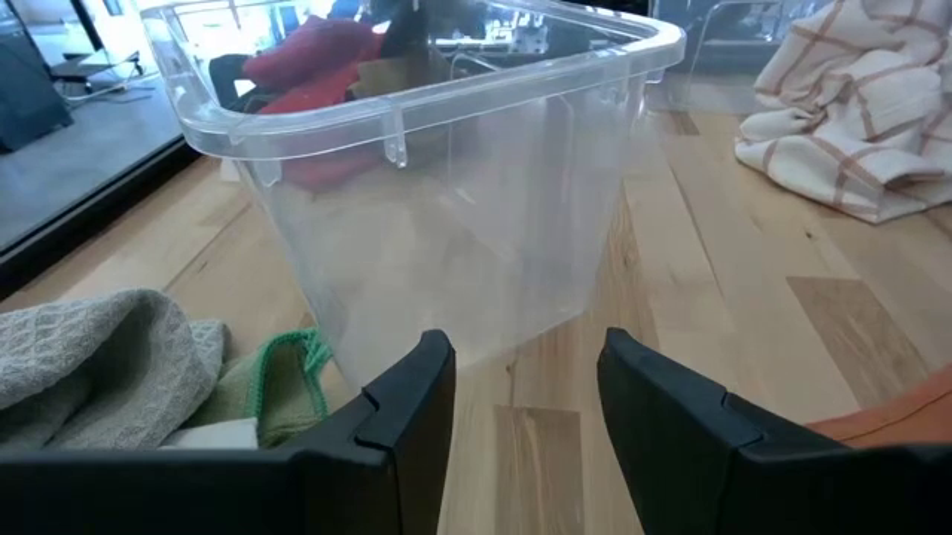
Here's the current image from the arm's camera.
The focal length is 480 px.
[INFO] Hand cam up/down from the gripper's centerline for the bin seen at x=418, y=119: up
[INFO] Euclidean distance to the grey towel seen at x=110, y=364 from fingertips: 18 cm
[INFO] the pinkish-tan towel seen at x=848, y=141 depth (from camera): 38 cm
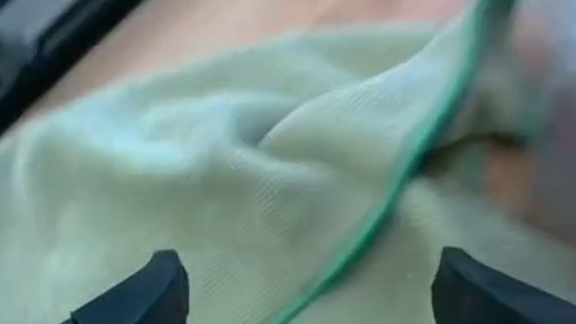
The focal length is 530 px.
[INFO] Euclidean distance to the cloth seen at x=253, y=159 from fingertips: 13 cm
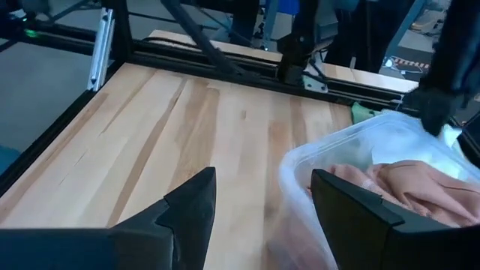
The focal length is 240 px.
[INFO] Euclidean distance to the tan-brown towel seen at x=414, y=186 from fingertips: 18 cm
